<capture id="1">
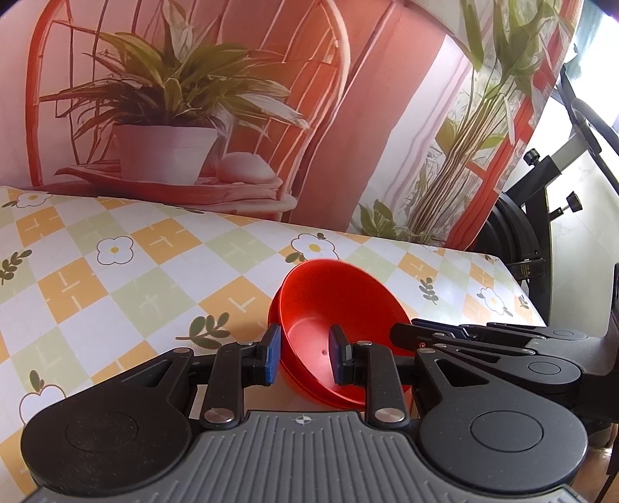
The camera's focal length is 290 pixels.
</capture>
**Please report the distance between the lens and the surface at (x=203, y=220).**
12.8 in

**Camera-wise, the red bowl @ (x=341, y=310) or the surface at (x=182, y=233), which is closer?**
the red bowl @ (x=341, y=310)

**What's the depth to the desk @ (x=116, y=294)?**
8.5 in

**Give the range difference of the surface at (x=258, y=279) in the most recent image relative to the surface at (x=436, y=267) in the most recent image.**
-5.2 in

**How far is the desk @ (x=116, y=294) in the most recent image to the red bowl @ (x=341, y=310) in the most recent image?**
7.7 in

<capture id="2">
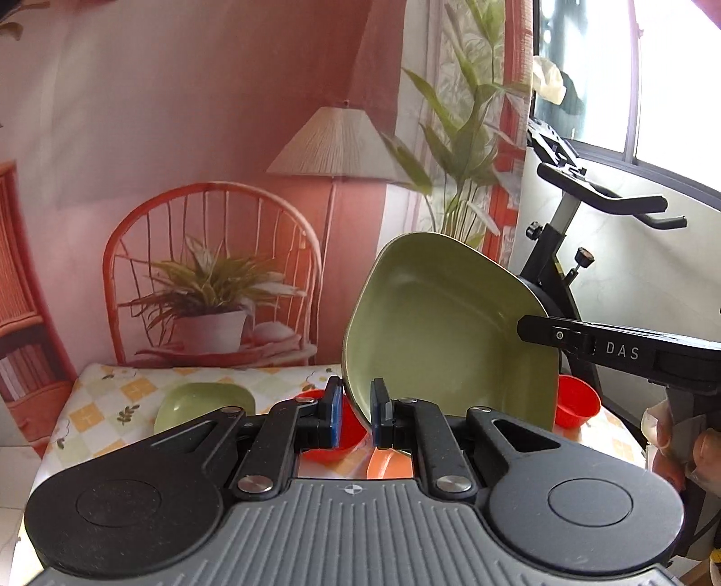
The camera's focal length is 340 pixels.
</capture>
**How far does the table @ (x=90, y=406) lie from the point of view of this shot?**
16.9 in

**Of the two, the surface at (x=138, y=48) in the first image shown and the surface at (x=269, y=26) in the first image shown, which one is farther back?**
the surface at (x=269, y=26) in the first image shown

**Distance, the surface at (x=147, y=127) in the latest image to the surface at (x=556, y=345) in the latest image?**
22.4 in

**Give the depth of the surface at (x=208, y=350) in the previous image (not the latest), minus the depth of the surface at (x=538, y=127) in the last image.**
-21.8 in

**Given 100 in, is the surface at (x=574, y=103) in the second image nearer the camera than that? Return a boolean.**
true

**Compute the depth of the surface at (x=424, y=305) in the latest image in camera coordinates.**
8.5 in

